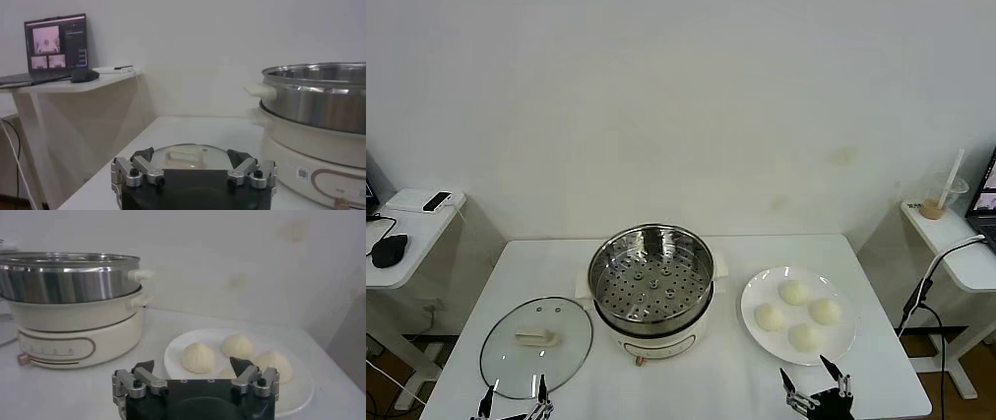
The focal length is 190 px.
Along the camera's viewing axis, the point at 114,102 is 91.0 cm out.
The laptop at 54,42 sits 88.0 cm from the camera.
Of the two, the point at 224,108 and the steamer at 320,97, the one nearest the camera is the steamer at 320,97.
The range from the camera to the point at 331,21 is 59.6 cm.
